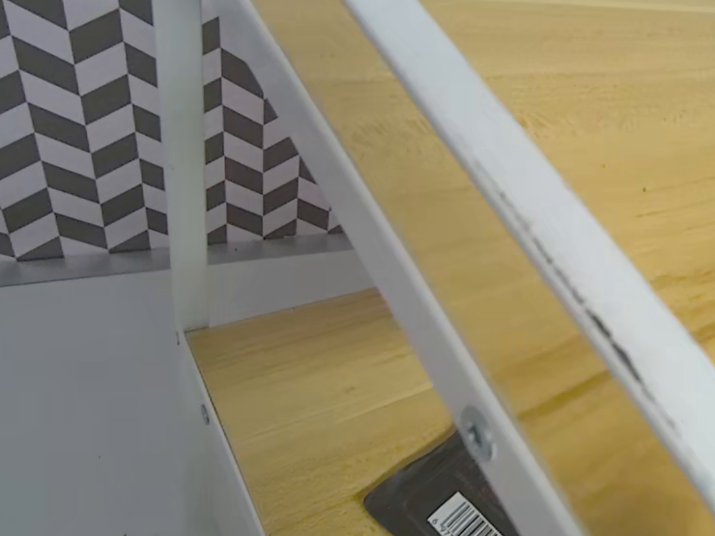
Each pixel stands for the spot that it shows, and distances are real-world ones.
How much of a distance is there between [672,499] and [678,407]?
2.4 cm

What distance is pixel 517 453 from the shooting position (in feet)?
0.28

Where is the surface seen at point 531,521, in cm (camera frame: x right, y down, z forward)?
(2.4, 3.3, 8.7)

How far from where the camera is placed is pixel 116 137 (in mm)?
493

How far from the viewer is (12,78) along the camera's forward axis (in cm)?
45.4

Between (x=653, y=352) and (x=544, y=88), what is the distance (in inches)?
3.80

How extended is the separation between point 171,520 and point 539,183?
0.39 meters

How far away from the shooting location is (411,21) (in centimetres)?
10.6

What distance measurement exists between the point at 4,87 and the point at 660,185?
418 millimetres

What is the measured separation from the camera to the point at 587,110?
150 mm

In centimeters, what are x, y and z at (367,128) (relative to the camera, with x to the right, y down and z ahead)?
(0.3, -2.3, 12.2)

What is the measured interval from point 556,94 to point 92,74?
1.221 ft

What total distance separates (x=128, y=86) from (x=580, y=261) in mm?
435

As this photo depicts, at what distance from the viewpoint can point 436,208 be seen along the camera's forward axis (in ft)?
0.37

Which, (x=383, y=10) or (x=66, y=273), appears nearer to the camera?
(x=383, y=10)

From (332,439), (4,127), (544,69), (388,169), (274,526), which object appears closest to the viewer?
(388,169)

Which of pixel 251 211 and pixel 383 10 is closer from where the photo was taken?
pixel 383 10

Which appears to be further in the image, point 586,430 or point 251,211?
point 251,211

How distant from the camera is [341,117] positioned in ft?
0.40

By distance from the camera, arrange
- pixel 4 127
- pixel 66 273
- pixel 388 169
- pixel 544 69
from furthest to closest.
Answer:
pixel 66 273, pixel 4 127, pixel 544 69, pixel 388 169

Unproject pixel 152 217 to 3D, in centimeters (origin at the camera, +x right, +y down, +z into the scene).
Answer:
(-13.5, -3.4, 54.4)

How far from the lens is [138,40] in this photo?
45.0 centimetres

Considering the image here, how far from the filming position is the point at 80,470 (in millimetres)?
445
